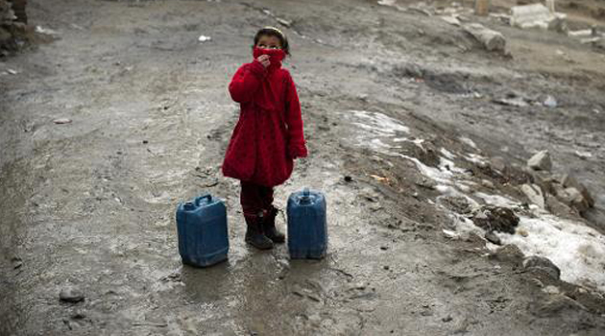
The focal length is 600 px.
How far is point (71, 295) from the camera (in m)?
3.428
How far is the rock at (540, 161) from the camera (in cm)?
764.5
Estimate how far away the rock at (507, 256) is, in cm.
420.7
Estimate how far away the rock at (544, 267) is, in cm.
411.7
